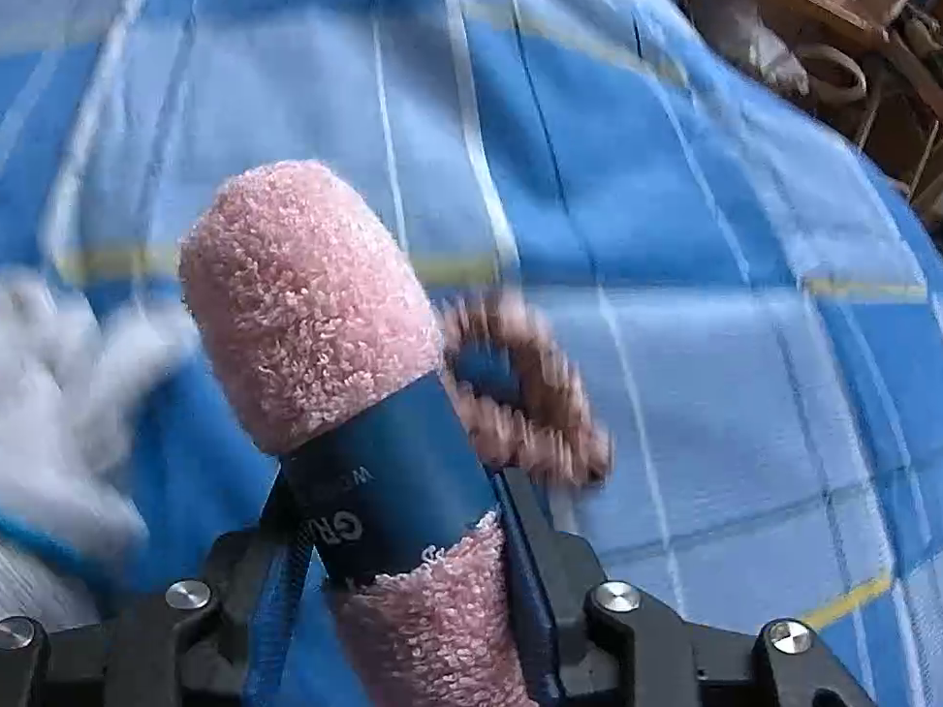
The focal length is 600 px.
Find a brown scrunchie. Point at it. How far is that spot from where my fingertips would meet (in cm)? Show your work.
Where the fingertips would meet: at (405, 487), depth ≈ 12.9 cm
Brown scrunchie: at (550, 436), depth ≈ 17.0 cm
Forward = object depth - fingertip depth = 17.0 - 12.9 = 4.1 cm
Right of the fingertips ≈ 4.3 cm
Down from the fingertips ≈ -0.3 cm
Total distance = √(forward² + right² + down²) = √(4.1² + 4.3² + (-0.3)²) = 5.9 cm
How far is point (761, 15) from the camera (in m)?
0.672
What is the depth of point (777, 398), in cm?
21.9
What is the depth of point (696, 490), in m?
0.191
